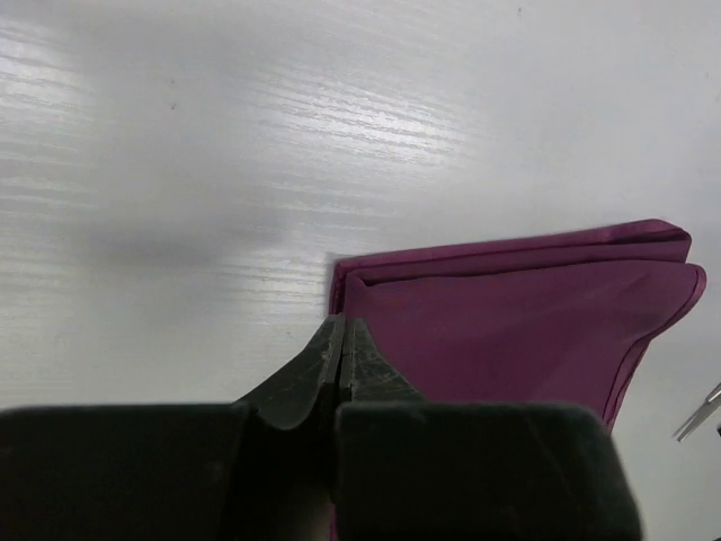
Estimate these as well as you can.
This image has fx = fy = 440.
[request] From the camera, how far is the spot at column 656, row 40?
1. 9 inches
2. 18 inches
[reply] 1
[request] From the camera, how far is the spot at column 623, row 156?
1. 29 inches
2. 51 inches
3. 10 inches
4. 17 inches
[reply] 3
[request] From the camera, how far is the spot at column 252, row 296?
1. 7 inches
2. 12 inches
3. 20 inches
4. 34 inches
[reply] 1
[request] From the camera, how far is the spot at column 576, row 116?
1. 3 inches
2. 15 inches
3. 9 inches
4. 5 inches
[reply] 3
